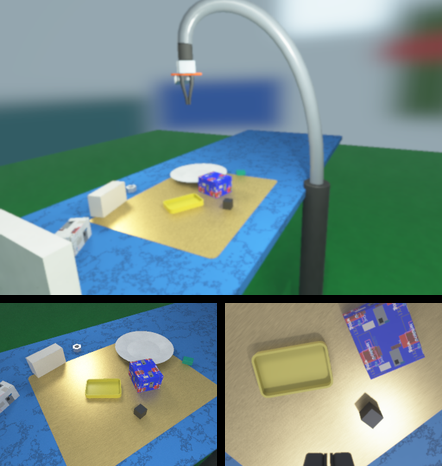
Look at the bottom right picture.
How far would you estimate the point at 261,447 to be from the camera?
0.445 metres

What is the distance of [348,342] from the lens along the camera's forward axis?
1.246 feet

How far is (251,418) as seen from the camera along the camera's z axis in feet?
1.392

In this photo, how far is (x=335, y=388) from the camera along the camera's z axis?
1.337 feet

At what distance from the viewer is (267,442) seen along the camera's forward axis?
17.39 inches

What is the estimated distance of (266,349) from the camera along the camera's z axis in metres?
0.381

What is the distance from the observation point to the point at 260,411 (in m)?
0.420

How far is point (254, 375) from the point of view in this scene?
1.300ft
